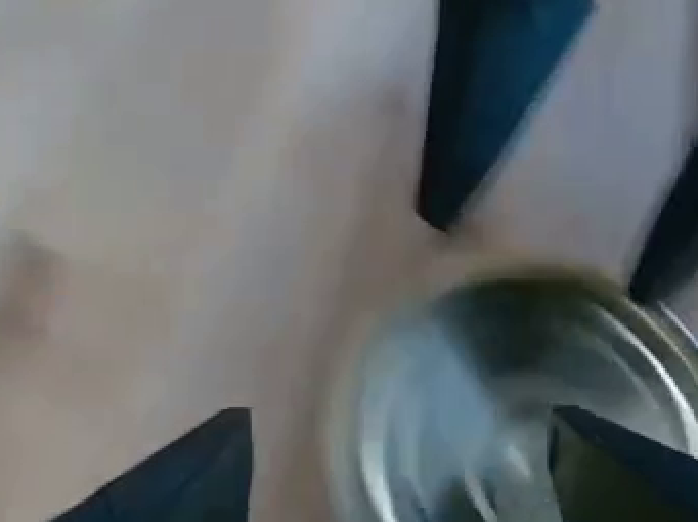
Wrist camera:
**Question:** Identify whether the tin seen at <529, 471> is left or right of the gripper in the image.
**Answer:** right

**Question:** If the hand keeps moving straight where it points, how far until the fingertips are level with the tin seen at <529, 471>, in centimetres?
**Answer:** 3.0 centimetres

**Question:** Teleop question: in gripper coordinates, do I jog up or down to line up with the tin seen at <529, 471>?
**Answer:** down

